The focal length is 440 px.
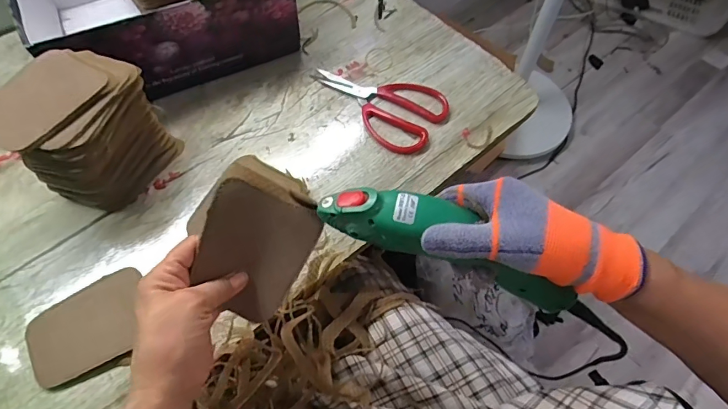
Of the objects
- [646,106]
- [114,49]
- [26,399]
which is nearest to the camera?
[26,399]

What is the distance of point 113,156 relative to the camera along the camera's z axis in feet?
1.571

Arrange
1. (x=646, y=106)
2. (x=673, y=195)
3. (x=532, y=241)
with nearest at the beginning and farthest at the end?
(x=532, y=241), (x=673, y=195), (x=646, y=106)

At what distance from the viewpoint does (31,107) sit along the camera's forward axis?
430mm

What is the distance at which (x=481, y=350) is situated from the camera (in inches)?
19.22

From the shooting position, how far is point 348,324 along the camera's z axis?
1.574 ft

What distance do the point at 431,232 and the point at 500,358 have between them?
25.6 cm

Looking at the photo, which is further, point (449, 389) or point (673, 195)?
point (673, 195)

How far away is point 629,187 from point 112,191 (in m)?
1.202

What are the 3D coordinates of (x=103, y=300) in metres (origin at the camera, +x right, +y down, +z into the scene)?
(-0.264, 0.097, 0.448)

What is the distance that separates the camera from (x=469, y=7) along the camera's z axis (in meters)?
1.555

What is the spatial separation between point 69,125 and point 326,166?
26.5 centimetres

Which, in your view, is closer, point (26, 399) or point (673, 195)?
point (26, 399)

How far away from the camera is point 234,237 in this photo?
0.352 m

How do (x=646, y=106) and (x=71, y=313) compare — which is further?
(x=646, y=106)

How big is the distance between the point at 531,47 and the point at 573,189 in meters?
0.396

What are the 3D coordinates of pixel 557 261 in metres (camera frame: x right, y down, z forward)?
(0.129, 0.038, 0.294)

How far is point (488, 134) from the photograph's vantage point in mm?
564

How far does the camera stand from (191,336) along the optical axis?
0.307m

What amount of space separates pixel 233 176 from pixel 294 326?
0.565ft

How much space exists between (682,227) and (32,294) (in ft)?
4.298

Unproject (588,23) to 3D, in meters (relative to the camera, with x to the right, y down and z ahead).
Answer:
(0.776, -0.626, 1.530)

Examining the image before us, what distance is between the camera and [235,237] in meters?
0.353
